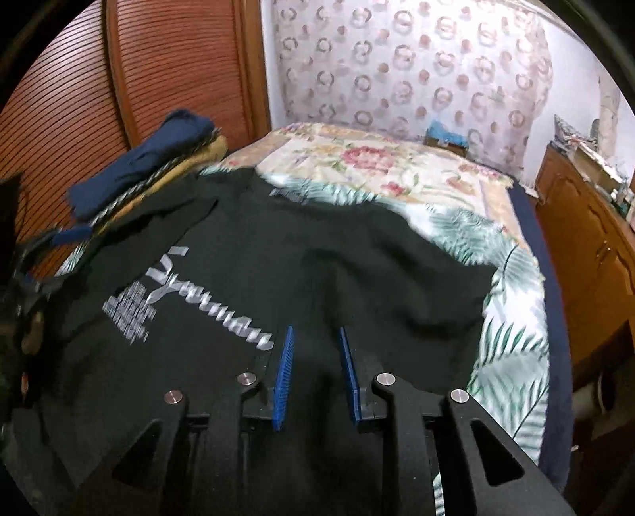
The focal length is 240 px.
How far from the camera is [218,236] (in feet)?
0.812

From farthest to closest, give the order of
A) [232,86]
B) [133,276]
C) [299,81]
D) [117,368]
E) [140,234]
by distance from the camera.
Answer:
[299,81] > [232,86] > [140,234] > [133,276] > [117,368]

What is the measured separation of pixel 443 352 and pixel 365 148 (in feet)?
3.804

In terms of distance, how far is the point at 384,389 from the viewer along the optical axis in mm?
71

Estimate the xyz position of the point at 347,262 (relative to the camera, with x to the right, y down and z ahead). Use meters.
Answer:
(0.027, -0.008, 0.218)

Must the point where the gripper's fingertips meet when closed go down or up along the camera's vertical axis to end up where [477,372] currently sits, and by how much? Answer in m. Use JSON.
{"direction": "down", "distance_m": 0.039}

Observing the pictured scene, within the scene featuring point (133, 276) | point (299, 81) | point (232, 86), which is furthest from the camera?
point (299, 81)

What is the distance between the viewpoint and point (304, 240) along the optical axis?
0.780 ft

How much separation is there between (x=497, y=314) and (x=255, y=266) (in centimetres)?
22.3

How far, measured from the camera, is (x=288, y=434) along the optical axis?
129 mm

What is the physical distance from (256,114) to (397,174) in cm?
88.0

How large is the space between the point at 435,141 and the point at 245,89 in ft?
4.225

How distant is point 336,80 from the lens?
155.1cm

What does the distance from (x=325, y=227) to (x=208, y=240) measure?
12.3 centimetres

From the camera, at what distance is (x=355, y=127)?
5.873ft

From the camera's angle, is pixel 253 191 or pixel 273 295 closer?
pixel 273 295

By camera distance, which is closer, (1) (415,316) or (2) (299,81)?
(1) (415,316)

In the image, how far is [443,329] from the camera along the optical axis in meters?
0.169

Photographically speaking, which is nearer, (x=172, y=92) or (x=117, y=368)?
(x=117, y=368)

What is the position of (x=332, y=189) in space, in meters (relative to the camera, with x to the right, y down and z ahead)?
(0.020, -0.103, 0.299)

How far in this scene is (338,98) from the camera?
1663 mm

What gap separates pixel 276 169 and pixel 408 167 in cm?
55.5

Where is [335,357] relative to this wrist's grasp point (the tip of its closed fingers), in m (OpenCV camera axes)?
(0.012, 0.021, 0.034)

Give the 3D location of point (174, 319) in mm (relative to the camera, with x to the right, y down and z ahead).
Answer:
(-120, 40, 185)

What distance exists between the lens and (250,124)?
3.866 feet

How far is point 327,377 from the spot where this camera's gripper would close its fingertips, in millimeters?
41

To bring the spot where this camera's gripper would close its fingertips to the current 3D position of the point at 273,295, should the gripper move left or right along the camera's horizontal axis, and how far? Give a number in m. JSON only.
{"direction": "left", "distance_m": 0.036}
